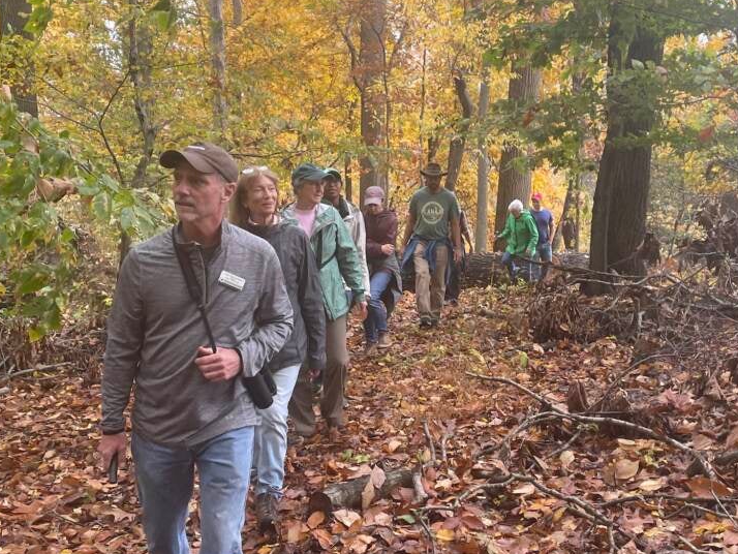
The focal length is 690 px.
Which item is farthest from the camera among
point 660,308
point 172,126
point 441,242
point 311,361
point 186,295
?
point 441,242

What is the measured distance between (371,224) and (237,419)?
6.16m

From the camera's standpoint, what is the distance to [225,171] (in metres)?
3.05

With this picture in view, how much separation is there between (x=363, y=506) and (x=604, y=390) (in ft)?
7.46

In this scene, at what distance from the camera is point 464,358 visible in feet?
25.3

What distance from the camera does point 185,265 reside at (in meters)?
2.97

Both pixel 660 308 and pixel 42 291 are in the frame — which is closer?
pixel 42 291

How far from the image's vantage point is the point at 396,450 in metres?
5.39

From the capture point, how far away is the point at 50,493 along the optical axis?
5.61m

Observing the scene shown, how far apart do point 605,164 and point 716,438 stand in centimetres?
506

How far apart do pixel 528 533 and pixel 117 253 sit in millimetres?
7214

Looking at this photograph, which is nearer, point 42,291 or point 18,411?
point 42,291

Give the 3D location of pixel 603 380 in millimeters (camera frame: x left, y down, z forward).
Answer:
(-2113, 934, 6220)

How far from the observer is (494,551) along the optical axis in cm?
369

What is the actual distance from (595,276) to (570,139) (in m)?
1.91

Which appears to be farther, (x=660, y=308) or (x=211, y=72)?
(x=211, y=72)

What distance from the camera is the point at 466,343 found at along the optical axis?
847cm

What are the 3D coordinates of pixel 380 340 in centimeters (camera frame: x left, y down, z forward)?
(-16, 82, 900)

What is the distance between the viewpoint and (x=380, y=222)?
9.04 metres

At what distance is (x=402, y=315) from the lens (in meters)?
11.5

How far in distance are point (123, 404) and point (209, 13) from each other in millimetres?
7453

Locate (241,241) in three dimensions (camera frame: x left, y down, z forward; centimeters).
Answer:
(58, -17, 318)

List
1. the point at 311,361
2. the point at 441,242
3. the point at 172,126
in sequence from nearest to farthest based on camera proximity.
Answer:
the point at 311,361 → the point at 172,126 → the point at 441,242
